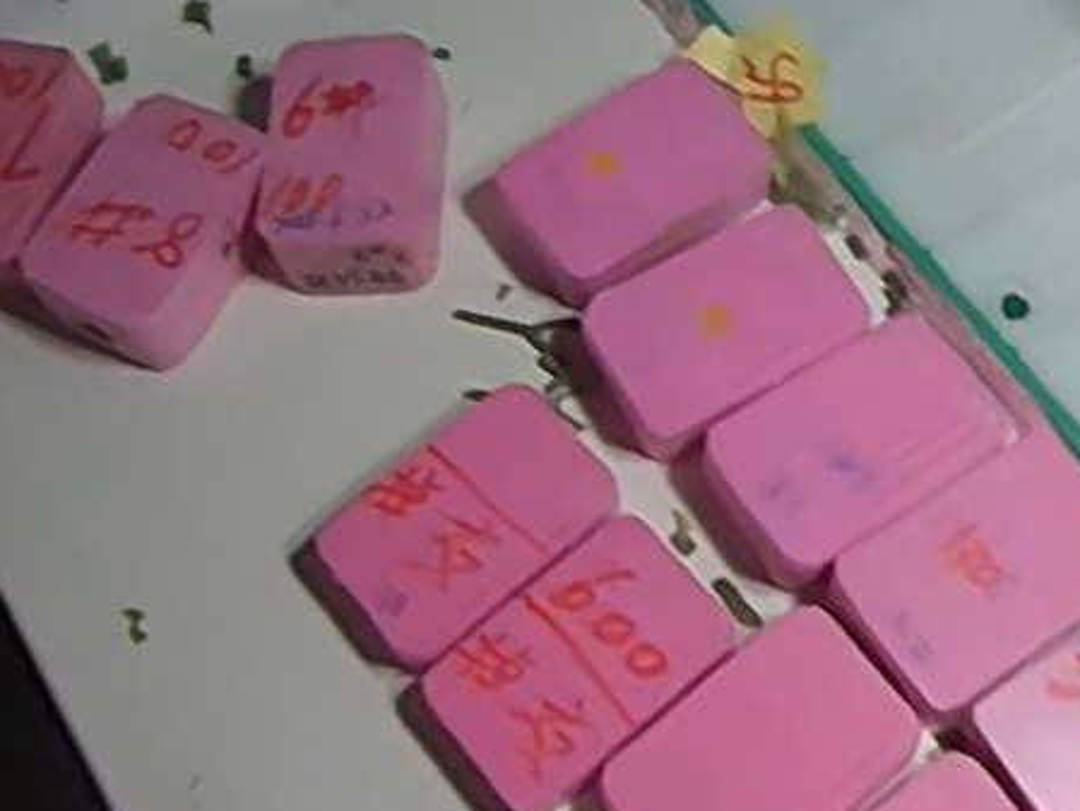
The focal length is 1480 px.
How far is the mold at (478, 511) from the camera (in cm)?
39.1
